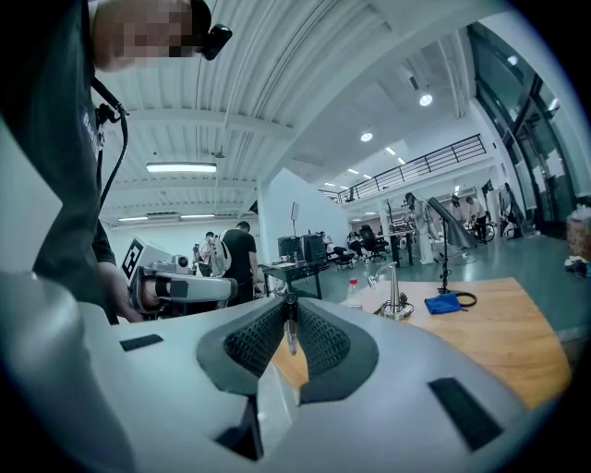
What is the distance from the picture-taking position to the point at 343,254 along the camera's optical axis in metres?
3.638

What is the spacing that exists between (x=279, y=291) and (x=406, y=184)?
5.350 m

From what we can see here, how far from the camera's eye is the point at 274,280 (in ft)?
9.196

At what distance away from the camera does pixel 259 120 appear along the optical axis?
1.570 m

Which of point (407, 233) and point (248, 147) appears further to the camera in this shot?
point (407, 233)

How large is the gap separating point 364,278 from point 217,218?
4.794 meters

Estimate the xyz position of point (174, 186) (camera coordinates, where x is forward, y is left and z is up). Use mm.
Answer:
(2539, 2792, 1097)

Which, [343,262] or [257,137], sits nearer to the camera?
[257,137]

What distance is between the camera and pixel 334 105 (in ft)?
4.097

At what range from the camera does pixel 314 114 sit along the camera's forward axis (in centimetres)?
142.2

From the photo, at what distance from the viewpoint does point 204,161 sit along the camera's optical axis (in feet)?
7.171

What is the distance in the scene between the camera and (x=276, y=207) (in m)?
3.534

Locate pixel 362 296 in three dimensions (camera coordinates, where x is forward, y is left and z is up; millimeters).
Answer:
(823, -448, -415)

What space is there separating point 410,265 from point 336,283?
1665 mm

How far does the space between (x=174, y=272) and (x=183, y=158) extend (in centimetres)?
288.8

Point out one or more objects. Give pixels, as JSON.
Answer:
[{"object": "marker", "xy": [291, 335]}]

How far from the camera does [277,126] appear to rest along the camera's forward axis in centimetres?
171.9

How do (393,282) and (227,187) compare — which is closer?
(393,282)
